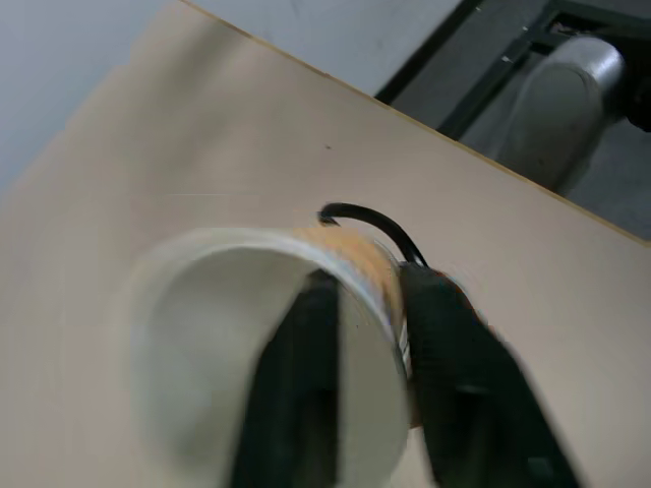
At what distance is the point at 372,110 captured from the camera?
0.322m

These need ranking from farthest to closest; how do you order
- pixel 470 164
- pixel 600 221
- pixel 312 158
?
pixel 312 158, pixel 470 164, pixel 600 221

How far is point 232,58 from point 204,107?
0.060 meters

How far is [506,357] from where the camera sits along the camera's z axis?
0.065 meters

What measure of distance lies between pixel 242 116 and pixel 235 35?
0.368 ft

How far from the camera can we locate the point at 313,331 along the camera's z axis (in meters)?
0.069

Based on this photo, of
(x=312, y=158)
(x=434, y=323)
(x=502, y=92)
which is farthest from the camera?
(x=502, y=92)

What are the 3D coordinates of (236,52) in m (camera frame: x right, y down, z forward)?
(-0.094, -0.203, 0.416)

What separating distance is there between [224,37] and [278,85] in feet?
0.384

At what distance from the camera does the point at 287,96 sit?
14.42 inches

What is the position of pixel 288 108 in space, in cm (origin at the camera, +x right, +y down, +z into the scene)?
(-3.4, -12.5, 36.1)

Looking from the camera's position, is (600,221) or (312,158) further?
(312,158)

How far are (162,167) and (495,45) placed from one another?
3.001 ft

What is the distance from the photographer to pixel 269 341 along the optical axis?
72mm

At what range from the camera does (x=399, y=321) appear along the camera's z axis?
0.083 m

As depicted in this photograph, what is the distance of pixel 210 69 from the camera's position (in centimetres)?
42.6

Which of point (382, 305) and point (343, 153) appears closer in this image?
point (382, 305)

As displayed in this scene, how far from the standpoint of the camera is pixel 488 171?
0.881 ft

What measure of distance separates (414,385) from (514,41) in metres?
1.118

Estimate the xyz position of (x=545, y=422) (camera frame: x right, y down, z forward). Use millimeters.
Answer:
(33, 27, 60)

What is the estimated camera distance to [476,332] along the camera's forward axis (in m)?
0.069

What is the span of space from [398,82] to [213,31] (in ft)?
2.227

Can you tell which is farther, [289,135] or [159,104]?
[159,104]
